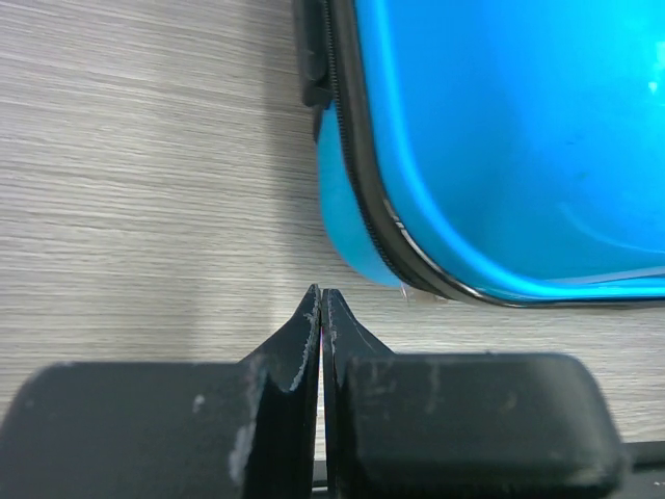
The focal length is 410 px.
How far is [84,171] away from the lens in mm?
239

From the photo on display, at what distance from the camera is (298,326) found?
4.27 inches

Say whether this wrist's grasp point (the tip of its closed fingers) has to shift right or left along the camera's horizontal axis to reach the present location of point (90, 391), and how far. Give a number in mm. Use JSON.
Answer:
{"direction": "left", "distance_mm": 16}

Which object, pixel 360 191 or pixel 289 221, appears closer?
pixel 360 191

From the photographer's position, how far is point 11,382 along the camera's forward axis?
0.205 metres

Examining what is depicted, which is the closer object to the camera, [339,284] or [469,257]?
[469,257]

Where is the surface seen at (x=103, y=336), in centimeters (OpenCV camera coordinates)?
(-12.6, 4.6, 22.2)

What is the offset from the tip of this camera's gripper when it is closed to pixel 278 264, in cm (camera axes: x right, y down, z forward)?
(-3.1, -1.0, 10.9)

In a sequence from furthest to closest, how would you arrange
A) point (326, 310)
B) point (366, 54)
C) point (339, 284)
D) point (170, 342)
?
point (339, 284), point (170, 342), point (366, 54), point (326, 310)

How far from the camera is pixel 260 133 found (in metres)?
0.277

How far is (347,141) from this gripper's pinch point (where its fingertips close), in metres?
0.061

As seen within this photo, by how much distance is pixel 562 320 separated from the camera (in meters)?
0.308

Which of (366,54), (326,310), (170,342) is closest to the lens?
(326,310)

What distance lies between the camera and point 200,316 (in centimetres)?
23.8

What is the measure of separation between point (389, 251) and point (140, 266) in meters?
0.157

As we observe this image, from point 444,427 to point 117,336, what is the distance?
233mm

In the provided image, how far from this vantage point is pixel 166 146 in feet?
0.842

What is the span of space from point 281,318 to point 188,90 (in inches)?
6.39

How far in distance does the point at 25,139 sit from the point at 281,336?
22.9 cm

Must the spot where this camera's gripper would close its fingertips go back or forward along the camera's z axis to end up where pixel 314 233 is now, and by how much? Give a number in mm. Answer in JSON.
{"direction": "forward", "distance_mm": 121}

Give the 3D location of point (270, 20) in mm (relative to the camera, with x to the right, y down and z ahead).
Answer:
(-47, -172, 301)

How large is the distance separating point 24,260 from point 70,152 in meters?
0.068

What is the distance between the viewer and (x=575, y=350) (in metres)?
0.304

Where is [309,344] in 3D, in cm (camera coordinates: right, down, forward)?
(-0.6, 2.2, 9.6)

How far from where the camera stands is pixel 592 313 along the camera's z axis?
318mm

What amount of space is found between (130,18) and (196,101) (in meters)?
0.073
